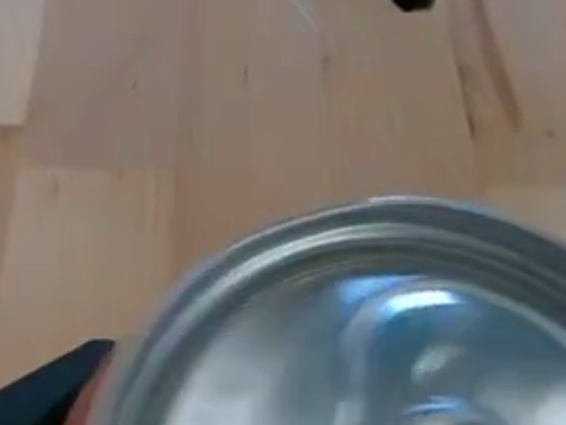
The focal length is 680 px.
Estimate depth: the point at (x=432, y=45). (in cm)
~24.3 cm.

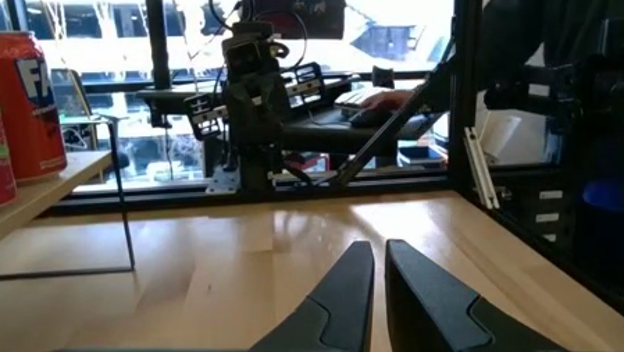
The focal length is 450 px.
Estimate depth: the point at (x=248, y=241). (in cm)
~61.7 cm.

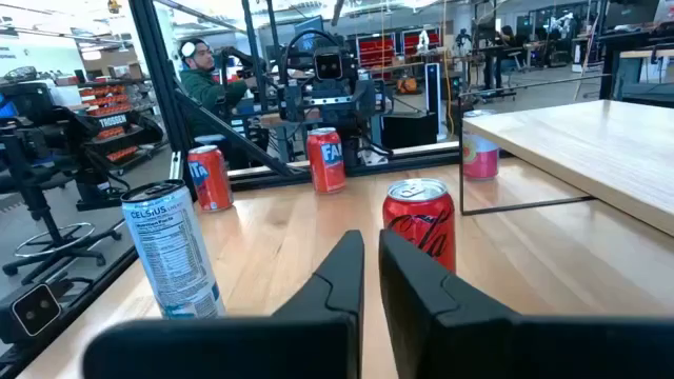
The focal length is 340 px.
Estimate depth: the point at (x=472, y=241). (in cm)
~44.0 cm.

